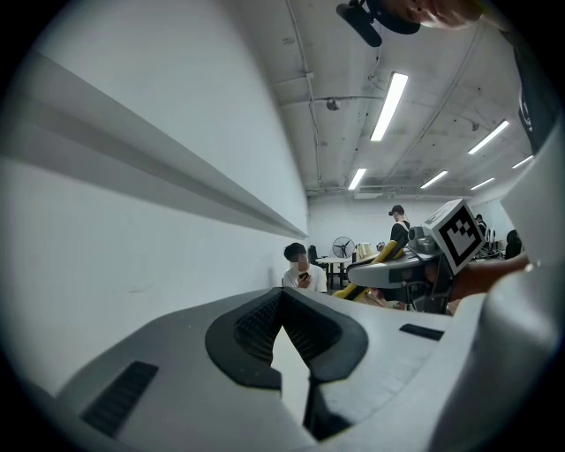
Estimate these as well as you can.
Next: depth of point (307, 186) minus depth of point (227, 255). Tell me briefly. Just about 3.57 m.
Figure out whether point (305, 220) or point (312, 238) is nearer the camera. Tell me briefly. That's point (305, 220).
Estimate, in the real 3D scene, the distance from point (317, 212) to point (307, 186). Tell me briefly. approx 1.05 m
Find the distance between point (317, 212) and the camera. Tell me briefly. Somewhere near 4.79 m.
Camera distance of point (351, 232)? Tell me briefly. About 4.36 m.
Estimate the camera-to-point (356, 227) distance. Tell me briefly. 4.35 m, roughly.
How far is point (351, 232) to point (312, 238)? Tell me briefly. 1.43 m
